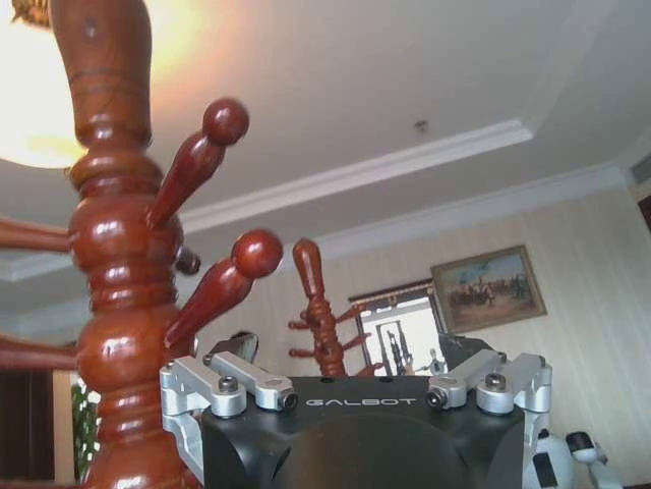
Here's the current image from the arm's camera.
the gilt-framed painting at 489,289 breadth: 2.7 ft
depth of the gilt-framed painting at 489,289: 11.1 ft
